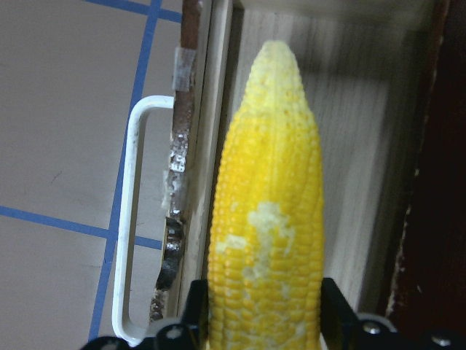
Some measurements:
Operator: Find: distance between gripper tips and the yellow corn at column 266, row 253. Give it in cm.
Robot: 4.0 cm
